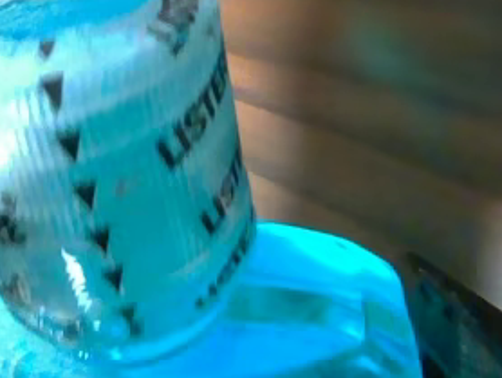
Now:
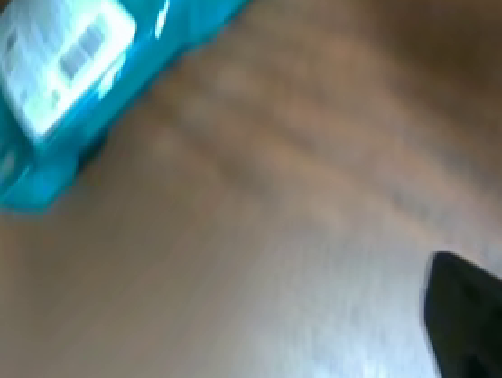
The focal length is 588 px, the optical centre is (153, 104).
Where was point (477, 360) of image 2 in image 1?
on the gripper
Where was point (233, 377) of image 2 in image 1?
hidden
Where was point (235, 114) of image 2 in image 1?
out of view
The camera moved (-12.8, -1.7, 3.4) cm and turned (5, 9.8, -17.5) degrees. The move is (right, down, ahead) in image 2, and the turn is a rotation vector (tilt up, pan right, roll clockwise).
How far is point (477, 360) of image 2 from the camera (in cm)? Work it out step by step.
Match in image 1: it moves with the camera, so can't triangulate
Depth by eye ≈ 8.2 cm
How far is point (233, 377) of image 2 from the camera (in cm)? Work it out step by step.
Match in image 1: hidden, so can't triangulate
Depth by eye ≈ 18.5 cm
